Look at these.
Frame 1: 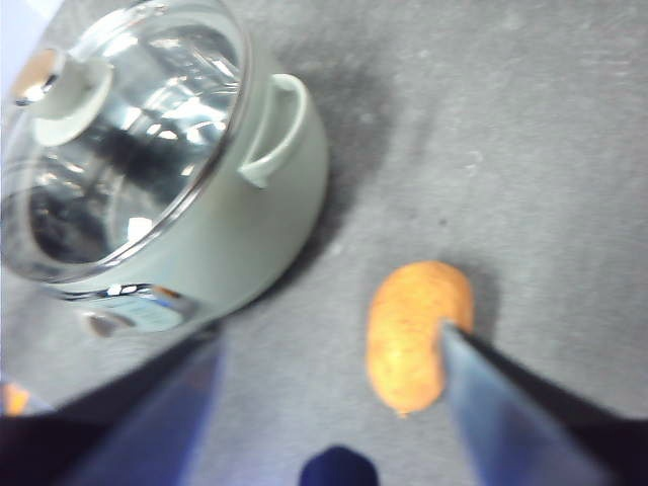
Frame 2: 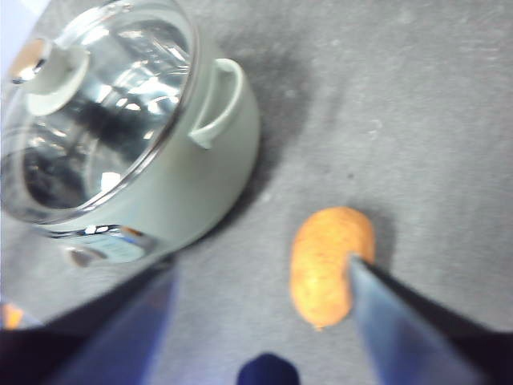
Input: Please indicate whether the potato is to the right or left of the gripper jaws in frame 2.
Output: Right.
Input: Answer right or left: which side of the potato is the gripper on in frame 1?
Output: Left.
